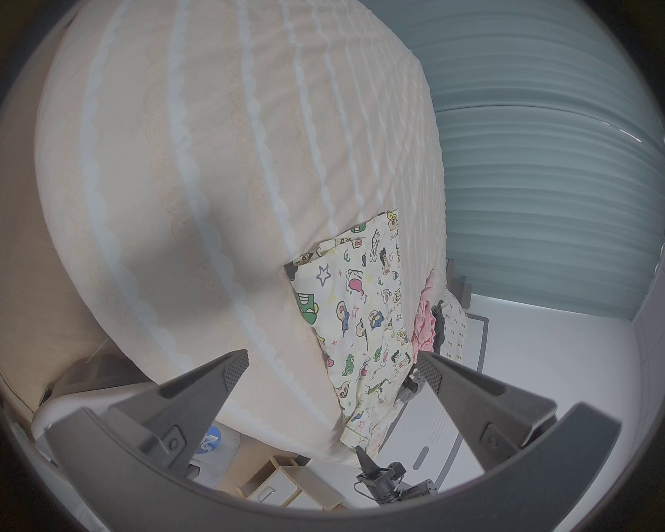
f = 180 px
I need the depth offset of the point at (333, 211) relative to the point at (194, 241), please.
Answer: about 123 mm
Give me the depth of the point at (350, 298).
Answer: about 286 mm
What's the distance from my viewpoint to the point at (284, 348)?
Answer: about 211 mm
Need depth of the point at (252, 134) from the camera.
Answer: about 144 mm
